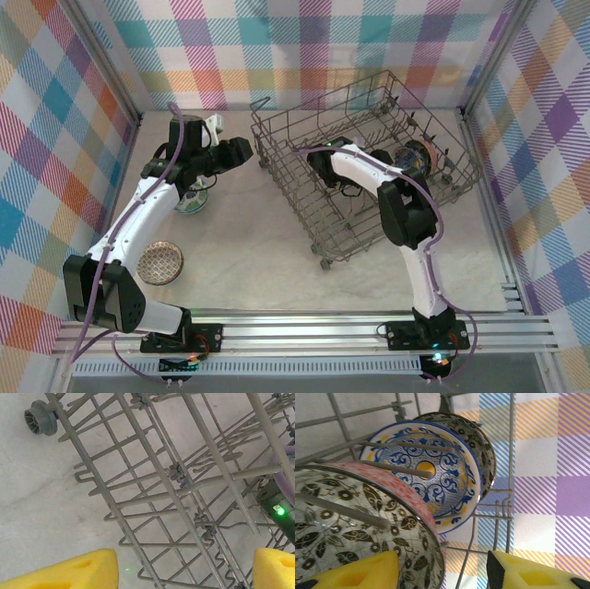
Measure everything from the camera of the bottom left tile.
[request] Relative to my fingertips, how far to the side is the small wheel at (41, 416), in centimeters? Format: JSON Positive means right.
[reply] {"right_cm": -13}
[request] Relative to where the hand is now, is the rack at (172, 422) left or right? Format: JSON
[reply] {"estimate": "left"}
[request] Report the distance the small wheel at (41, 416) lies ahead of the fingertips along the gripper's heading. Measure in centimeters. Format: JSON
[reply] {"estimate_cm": 19}
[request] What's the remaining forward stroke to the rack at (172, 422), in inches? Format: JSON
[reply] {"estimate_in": 13}
